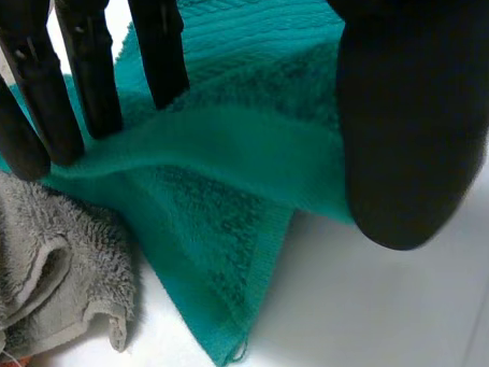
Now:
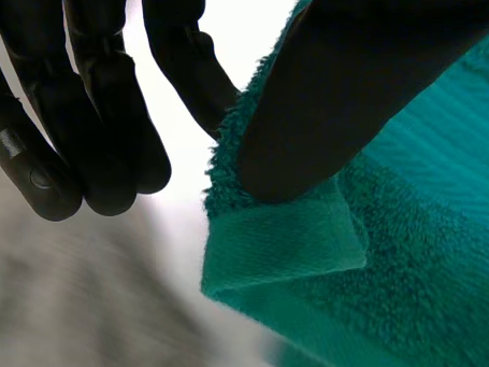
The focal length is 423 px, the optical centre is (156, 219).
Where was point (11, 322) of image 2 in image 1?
out of view
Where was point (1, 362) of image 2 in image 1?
out of view
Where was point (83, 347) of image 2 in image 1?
out of view
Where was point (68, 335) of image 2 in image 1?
out of view
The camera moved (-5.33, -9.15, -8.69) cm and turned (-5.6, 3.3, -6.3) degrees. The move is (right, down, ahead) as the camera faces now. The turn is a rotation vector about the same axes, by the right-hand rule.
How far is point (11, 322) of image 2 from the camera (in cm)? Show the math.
In image 1: out of view, so can't triangulate
Depth by eye ≈ 34.9 cm
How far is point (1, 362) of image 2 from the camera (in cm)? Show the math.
In image 1: out of view, so can't triangulate
Depth by eye ≈ 33.6 cm
